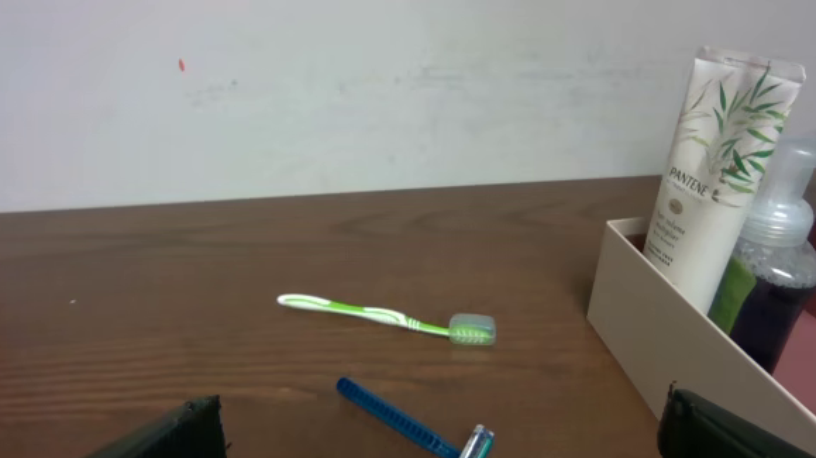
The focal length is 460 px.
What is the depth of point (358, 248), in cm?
48.4
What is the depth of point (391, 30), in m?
0.515
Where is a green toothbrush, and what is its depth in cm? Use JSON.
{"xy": [472, 329], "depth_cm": 35.5}
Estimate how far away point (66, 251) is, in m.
0.482
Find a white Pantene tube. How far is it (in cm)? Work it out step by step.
Position in the image: (744, 86)
Endpoints: (664, 274), (755, 57)
Size in pixels = sqrt((755 - 664)^2 + (274 - 57)^2) = 235 px
Physical size: about 12.7 cm
Depth = focal length * physical size / size in pixels = 460 * 12.7 / 235 = 24.9 cm
